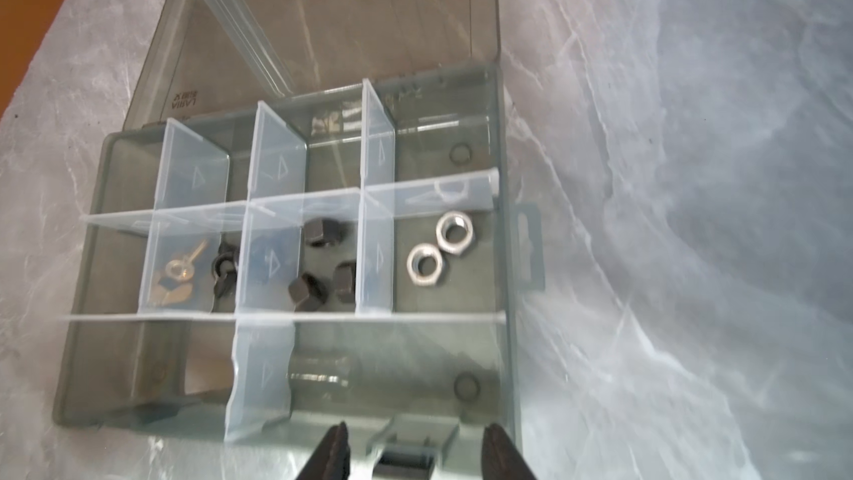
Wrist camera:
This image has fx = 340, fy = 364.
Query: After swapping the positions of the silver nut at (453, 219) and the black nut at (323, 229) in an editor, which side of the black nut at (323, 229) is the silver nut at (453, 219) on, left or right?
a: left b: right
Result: a
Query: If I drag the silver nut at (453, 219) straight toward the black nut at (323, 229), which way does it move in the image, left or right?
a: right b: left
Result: b
